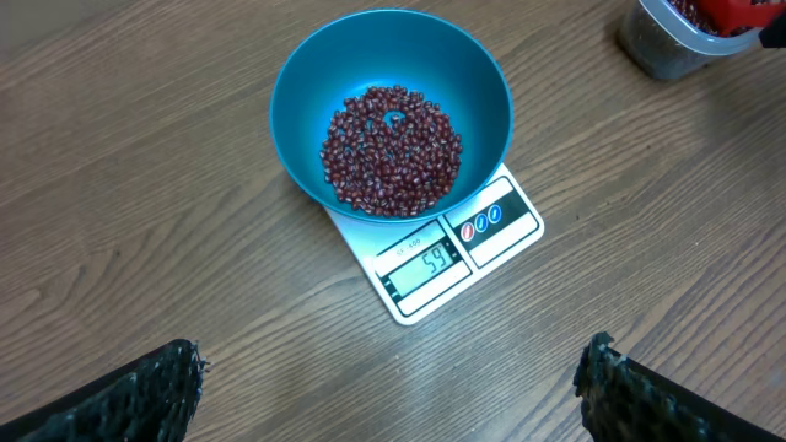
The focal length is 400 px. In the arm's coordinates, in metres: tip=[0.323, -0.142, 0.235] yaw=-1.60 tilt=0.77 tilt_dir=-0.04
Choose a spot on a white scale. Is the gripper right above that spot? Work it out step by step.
White scale: pixel (424, 258)
Where the gripper would land: (386, 356)
Error right in the picture ≈ 0.029 m
Error up in the picture ≈ 0.078 m
Picture right, in the arm's axes = (cos(yaw), sin(yaw)) = (cos(-1.60), sin(-1.60)) = (-0.029, -1.000)
Picture up, in the arm's axes = (-sin(yaw), cos(yaw)) = (1.000, -0.029)
Move = error right × picture right + error up × picture up = 0.029 × (-0.029, -1.000) + 0.078 × (1.000, -0.029) = (0.077, -0.031) m
New position = tip + move = (0.323, -0.142) + (0.077, -0.031) = (0.400, -0.173) m
Distance to move = √(0.077² + (-0.031)²) = 0.083 m
Lined up (within 0.02 m)? 0.083 ≥ 0.02, so no
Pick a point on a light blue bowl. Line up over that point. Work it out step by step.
Light blue bowl: pixel (383, 47)
Where the gripper would land: (386, 356)
Error right in the picture ≈ -0.008 m
Error up in the picture ≈ 0.239 m
Picture right, in the arm's axes = (cos(yaw), sin(yaw)) = (cos(-1.60), sin(-1.60)) = (-0.029, -1.000)
Picture up, in the arm's axes = (-sin(yaw), cos(yaw)) = (1.000, -0.029)
Move = error right × picture right + error up × picture up = -0.008 × (-0.029, -1.000) + 0.239 × (1.000, -0.029) = (0.239, 0.001) m
New position = tip + move = (0.323, -0.142) + (0.239, 0.001) = (0.562, -0.141) m
Distance to move = √(0.239² + 0.001²) = 0.239 m
Already lined up (within 0.02 m)? 0.239 ≥ 0.02, so no
